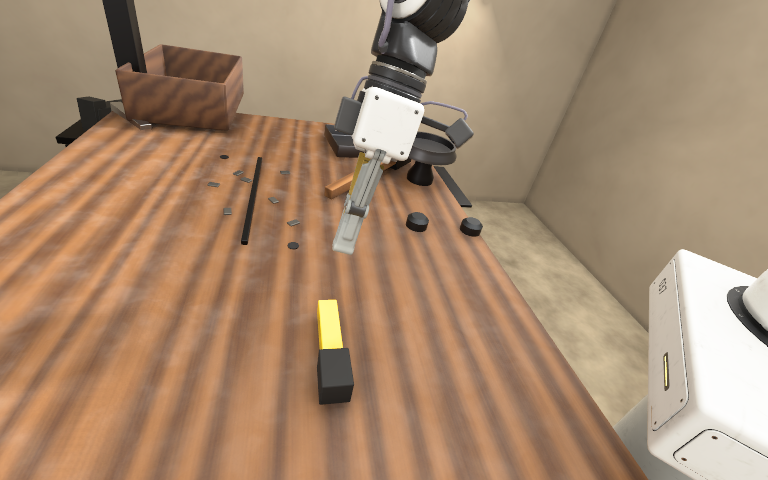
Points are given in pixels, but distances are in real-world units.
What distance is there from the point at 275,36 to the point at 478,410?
186.9 cm

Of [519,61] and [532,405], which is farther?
[519,61]

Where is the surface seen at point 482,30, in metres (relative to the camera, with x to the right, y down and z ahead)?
(0.518, -1.102, 1.894)

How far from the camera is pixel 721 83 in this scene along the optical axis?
4.760 ft

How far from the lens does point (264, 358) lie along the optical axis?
1.448 ft

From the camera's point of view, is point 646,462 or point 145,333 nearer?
point 145,333

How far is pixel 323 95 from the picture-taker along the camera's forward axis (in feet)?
6.347

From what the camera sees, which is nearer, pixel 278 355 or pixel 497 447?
pixel 497 447

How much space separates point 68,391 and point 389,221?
0.543m

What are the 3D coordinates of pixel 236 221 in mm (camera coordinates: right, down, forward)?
(-269, -34, 657)

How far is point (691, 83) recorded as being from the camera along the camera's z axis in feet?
5.118

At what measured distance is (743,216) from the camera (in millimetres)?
1368

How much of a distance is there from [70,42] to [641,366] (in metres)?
2.859

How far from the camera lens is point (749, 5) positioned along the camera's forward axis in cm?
136.9

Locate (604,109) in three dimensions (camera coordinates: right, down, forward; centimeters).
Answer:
(121.9, -72.1, 199.0)

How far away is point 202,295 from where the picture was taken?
0.504 meters

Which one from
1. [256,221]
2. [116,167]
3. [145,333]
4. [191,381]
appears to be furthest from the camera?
[116,167]

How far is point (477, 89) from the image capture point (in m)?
2.076

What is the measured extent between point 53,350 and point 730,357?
0.701 meters

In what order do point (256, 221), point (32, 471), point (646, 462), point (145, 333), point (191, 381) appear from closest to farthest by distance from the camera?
point (32, 471), point (191, 381), point (145, 333), point (646, 462), point (256, 221)

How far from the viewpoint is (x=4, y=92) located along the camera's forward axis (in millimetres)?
1659

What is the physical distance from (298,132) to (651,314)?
3.090 feet

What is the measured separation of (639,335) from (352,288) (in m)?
1.717
